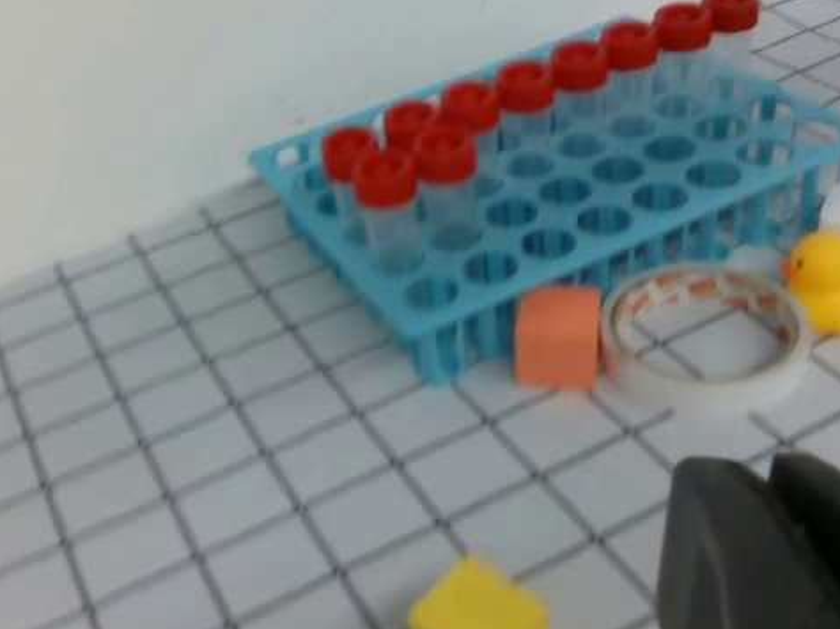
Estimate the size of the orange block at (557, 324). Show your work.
Real size ≈ 4.6 cm
Edges: (554, 385), (559, 286)
Apparent size = √((559 − 554)² + (385 − 286)²) = 99 px
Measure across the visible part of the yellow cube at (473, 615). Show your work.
Real size ≈ 4.6 cm
Edges: (410, 615), (546, 615)
Apparent size = 546 − 410 = 136 px
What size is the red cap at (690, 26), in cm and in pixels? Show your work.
Real size ≈ 2.8 cm
Edges: (656, 26), (711, 26)
Apparent size = 711 − 656 = 55 px
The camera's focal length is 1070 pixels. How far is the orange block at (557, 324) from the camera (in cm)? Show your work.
Depth = focal length × real size / apparent size = 1070 × 4.6 / 99 = 49.7 cm
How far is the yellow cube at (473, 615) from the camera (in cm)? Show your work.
Depth = focal length × real size / apparent size = 1070 × 4.6 / 136 = 36.2 cm
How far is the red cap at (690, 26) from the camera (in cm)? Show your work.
Depth = focal length × real size / apparent size = 1070 × 2.8 / 55 = 54.5 cm
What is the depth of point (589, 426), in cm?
48.6
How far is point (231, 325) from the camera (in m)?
0.584
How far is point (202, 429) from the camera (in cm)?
51.9
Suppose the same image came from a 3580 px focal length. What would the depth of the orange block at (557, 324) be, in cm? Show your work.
Depth = focal length × real size / apparent size = 3580 × 4.6 / 99 = 166.3 cm
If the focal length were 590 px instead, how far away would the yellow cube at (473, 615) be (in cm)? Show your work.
Depth = focal length × real size / apparent size = 590 × 4.6 / 136 = 20.0 cm
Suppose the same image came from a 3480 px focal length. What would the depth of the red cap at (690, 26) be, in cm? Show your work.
Depth = focal length × real size / apparent size = 3480 × 2.8 / 55 = 177.2 cm
